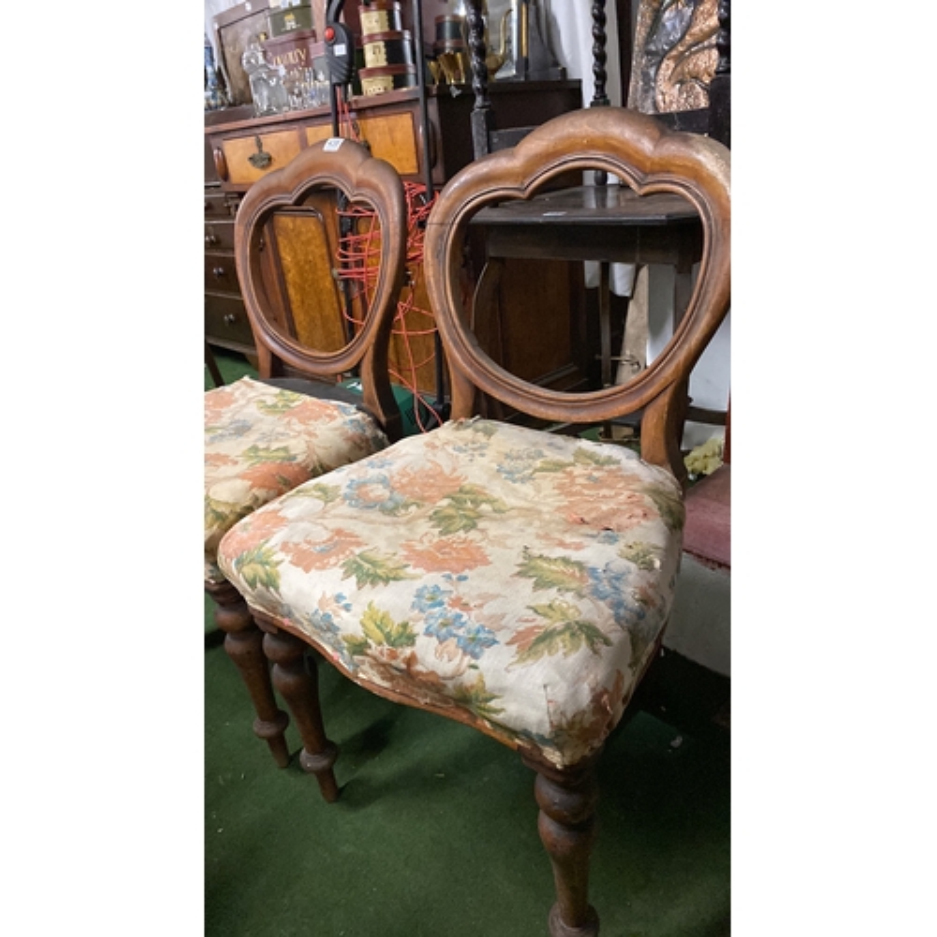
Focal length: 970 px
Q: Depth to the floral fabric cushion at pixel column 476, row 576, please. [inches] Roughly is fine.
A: 40 in, roughly.
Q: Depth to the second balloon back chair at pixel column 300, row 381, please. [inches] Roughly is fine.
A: 59 in, roughly.
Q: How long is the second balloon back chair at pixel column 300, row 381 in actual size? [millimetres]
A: Around 914 mm long.
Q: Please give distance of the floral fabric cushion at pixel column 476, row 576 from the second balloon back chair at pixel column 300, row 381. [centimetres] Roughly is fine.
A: Just about 59 cm.
